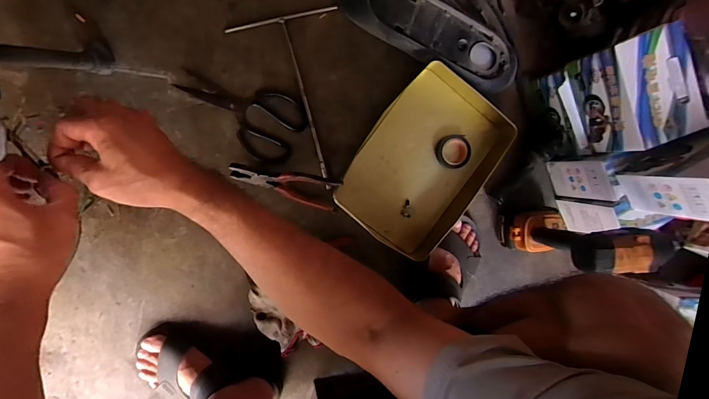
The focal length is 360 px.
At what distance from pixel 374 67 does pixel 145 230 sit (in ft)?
1.61

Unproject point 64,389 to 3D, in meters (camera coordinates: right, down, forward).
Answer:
(-0.514, 0.337, 0.641)

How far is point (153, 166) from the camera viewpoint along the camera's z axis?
1.035 ft

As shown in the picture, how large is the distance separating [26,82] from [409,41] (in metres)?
0.63

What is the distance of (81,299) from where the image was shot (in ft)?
2.06

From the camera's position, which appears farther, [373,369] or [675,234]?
[675,234]

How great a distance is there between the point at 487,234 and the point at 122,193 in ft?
2.05

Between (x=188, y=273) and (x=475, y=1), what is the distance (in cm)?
72.6

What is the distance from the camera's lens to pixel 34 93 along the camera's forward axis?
23.02 inches

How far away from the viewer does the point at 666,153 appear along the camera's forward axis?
0.55 m

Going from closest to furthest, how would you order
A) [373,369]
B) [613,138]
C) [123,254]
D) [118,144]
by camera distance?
[118,144] → [373,369] → [613,138] → [123,254]

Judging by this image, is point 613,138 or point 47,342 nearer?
point 613,138

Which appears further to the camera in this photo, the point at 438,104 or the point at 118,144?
the point at 438,104

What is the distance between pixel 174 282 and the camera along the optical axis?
0.64 meters

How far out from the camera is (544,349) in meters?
0.28

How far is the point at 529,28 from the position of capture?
0.71 meters

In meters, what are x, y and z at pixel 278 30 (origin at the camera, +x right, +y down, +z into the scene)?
(-0.131, -0.290, 0.612)

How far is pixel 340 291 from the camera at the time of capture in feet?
1.14

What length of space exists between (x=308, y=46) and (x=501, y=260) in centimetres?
56.1

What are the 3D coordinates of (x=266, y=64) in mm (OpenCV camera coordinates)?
(-153, -235, 620)

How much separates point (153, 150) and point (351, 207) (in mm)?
394

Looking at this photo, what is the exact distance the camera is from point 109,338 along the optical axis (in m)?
0.63

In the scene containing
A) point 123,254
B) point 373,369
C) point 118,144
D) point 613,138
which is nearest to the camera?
point 118,144
